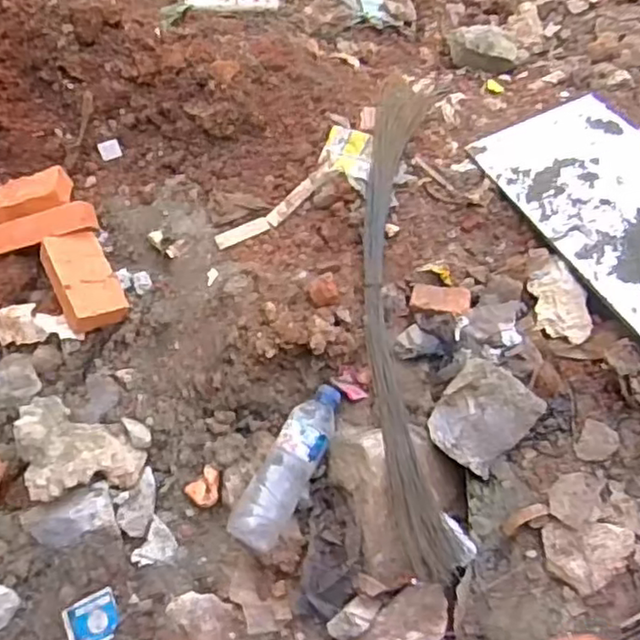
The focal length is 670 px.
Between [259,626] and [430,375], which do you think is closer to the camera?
[259,626]

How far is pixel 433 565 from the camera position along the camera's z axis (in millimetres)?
835

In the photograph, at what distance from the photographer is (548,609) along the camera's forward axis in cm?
84.7

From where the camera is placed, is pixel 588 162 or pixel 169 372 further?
pixel 588 162

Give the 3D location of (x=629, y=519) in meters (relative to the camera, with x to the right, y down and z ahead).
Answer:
(0.390, 0.251, 0.843)

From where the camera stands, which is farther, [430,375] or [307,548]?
[430,375]

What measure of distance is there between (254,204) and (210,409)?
347 mm

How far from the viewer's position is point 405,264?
3.417 feet

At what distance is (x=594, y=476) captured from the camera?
87.8cm

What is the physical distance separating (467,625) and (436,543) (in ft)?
0.444

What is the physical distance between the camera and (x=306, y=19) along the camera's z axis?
4.879 ft

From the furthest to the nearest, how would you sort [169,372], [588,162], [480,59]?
[480,59] → [588,162] → [169,372]

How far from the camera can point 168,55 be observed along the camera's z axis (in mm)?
1128

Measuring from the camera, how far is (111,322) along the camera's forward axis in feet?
3.241

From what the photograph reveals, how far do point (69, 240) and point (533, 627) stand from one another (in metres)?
0.849

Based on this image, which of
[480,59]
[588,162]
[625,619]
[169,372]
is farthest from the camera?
[480,59]

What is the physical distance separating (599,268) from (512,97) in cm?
56.0

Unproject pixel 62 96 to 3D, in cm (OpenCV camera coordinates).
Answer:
(-43.6, -37.8, 113.2)

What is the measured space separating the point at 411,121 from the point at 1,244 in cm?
70.6

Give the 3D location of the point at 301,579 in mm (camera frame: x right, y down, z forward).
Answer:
(-23, 326, 841)

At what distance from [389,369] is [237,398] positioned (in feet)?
0.706

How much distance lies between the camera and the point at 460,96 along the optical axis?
52.32 inches

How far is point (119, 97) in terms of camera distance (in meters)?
1.132
